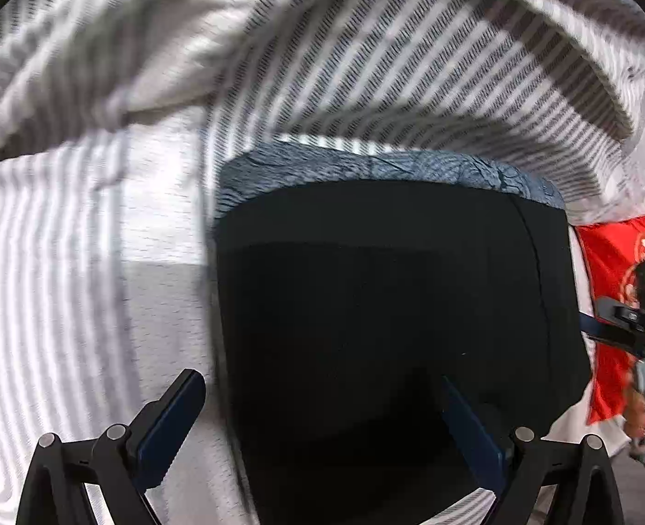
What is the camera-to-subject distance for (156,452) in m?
0.06

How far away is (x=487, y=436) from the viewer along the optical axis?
0.211ft

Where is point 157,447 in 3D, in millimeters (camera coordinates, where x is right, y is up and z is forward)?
(-49, -53, 60)

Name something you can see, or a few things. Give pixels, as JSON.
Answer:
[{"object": "striped bed", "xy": [62, 298]}, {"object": "black pants", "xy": [385, 335]}]

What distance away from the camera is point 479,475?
0.06 meters

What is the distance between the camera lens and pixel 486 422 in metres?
0.07

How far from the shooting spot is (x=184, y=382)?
9.1 centimetres

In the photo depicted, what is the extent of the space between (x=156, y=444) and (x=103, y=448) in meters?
0.02

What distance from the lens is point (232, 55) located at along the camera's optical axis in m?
0.11

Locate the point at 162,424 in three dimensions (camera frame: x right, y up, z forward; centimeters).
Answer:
(-4.9, -4.8, 6.6)

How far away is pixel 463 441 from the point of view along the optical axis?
0.08 m

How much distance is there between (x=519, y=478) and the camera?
42 millimetres

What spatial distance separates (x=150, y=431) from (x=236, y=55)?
16.1cm
